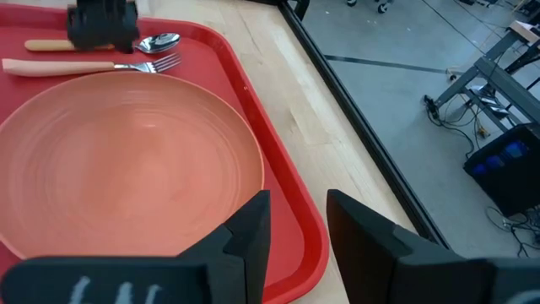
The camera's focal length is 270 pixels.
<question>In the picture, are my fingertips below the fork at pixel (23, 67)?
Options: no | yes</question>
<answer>yes</answer>
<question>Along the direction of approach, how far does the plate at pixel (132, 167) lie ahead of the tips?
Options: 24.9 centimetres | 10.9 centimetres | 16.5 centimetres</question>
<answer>16.5 centimetres</answer>
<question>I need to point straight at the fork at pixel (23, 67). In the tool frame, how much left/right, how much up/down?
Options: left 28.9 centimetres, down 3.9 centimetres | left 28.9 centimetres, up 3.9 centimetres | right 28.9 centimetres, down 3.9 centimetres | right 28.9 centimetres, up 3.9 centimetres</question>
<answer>left 28.9 centimetres, up 3.9 centimetres</answer>
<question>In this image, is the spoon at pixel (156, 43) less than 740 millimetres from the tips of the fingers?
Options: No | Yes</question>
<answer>Yes</answer>
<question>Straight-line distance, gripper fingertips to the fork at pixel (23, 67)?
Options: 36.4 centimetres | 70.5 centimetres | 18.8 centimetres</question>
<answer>36.4 centimetres</answer>
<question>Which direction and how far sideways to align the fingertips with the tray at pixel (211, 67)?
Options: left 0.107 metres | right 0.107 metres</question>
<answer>left 0.107 metres</answer>
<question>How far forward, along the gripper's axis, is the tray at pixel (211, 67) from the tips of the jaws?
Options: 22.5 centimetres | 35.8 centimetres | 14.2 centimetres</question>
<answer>35.8 centimetres</answer>
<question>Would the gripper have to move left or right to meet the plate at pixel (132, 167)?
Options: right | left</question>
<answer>left</answer>
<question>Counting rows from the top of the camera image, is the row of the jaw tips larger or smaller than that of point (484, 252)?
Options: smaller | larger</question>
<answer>smaller</answer>
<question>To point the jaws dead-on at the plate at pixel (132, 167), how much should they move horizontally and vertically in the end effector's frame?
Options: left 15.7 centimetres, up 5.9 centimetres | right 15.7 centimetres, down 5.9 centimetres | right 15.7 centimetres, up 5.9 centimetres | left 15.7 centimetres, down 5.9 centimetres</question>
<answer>left 15.7 centimetres, down 5.9 centimetres</answer>
